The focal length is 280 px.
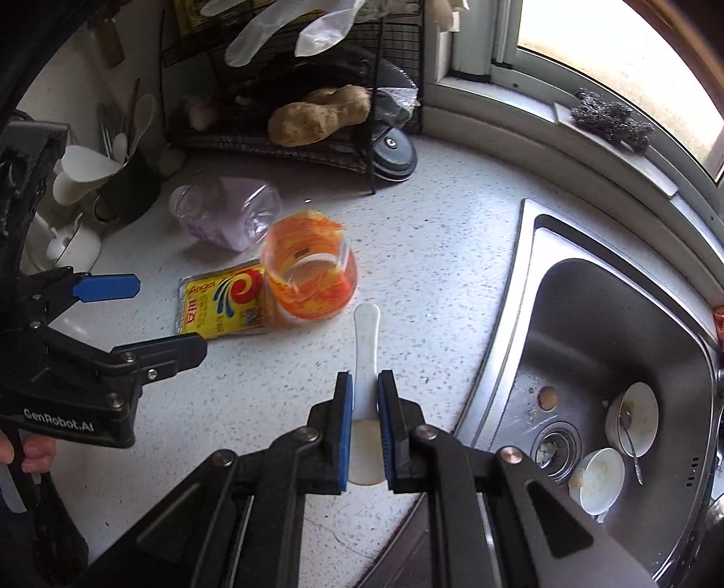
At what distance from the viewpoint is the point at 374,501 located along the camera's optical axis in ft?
0.44

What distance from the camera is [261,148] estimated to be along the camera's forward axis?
28.3 centimetres

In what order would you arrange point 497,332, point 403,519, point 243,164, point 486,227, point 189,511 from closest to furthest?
point 189,511 → point 403,519 → point 497,332 → point 486,227 → point 243,164

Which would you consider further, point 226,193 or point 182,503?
point 226,193

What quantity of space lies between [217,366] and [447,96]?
1.287 ft

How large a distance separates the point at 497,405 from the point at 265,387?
15.7 centimetres

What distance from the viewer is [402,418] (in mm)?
88

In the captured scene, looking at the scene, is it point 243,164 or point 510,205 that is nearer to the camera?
point 510,205

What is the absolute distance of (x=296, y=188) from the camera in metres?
0.26

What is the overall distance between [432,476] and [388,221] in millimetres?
205

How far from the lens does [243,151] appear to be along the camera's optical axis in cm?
29.8

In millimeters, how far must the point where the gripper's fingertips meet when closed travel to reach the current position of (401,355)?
54

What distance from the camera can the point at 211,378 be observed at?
0.18 m

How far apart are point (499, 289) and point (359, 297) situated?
10.9 centimetres

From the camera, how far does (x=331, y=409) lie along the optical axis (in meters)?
0.09

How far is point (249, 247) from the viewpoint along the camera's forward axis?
0.23m

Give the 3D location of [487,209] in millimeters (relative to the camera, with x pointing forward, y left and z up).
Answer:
(229, -118, 93)

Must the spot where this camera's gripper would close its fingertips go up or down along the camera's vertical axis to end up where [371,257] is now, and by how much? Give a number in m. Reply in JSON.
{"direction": "up", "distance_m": 0.076}

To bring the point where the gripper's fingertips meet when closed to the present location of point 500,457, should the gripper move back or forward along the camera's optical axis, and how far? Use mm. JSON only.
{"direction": "back", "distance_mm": 66}

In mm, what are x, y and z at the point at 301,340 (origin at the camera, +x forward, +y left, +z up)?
(187, 43, -23)

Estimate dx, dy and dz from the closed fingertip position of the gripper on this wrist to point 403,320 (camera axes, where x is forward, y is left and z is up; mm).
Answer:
(59, -27, 28)

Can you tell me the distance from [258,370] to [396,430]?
0.423 feet

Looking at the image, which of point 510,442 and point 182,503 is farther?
point 510,442

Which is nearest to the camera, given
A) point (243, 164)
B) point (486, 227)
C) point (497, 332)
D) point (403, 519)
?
point (403, 519)

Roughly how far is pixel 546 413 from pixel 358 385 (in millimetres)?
358

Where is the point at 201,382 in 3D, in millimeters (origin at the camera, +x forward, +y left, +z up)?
(176, 123, -56)

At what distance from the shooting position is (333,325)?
190mm
